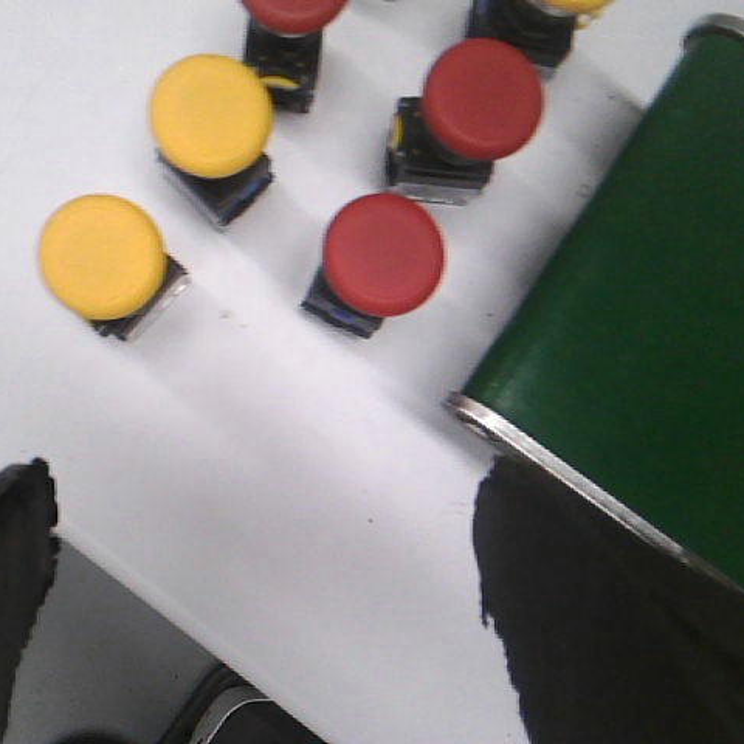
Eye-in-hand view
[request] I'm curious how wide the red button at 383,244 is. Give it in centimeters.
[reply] Best guess: 3.8 cm.
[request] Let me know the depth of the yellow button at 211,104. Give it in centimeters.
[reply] I'd say 23.3 cm.
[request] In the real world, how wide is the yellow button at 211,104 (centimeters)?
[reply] Best guess: 3.7 cm.
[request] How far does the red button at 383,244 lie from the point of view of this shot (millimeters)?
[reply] Around 232 mm.
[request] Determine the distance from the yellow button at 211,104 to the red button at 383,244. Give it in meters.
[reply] That's roughly 0.068 m.
